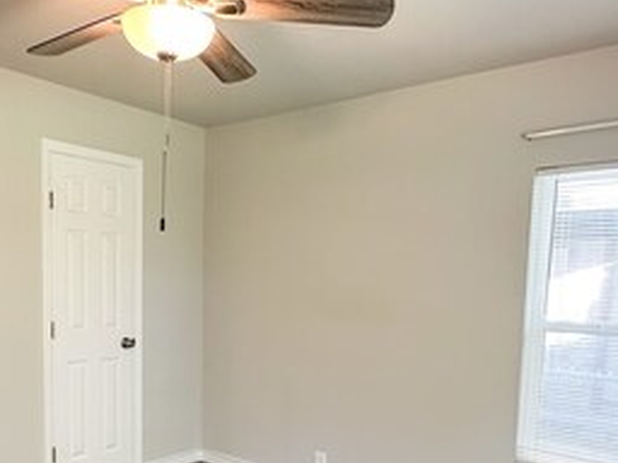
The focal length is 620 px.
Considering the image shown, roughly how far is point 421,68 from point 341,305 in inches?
54.7

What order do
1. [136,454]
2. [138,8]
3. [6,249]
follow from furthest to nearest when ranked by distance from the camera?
[136,454], [6,249], [138,8]

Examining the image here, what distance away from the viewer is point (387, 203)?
385 cm

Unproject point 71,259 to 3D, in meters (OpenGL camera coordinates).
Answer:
(-1.50, -0.18, -3.74)

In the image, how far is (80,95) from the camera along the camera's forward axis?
12.7 feet

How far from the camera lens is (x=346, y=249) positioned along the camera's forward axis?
398 centimetres

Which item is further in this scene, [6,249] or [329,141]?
[329,141]

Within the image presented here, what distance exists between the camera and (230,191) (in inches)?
181

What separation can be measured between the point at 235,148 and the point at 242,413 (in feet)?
6.26

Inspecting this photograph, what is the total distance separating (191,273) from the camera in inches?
182

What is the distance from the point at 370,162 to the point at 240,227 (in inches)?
42.7

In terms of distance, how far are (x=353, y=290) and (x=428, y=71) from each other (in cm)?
127

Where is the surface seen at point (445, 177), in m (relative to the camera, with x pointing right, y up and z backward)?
(0.71, 0.25, -3.67)

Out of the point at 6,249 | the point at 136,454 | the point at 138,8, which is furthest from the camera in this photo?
the point at 136,454

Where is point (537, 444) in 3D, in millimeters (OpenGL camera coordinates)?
(1150, -1123, -3252)

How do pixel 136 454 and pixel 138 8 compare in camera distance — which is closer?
pixel 138 8

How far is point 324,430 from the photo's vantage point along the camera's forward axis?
3924mm

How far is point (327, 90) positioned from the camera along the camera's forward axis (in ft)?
12.7

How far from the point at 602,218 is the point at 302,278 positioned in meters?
1.72

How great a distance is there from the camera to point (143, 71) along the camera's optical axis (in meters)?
3.49

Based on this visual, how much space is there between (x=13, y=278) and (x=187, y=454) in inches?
76.3

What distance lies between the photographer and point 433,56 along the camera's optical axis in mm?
3377
